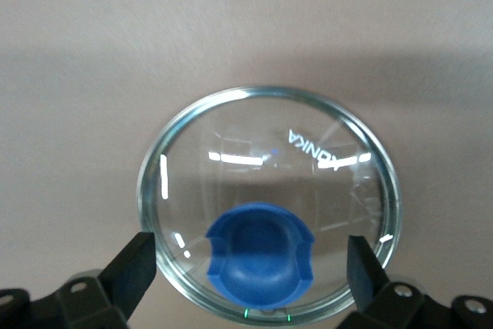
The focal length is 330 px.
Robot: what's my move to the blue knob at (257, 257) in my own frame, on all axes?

right: 0.002 m; down: 0.006 m; forward: 0.007 m

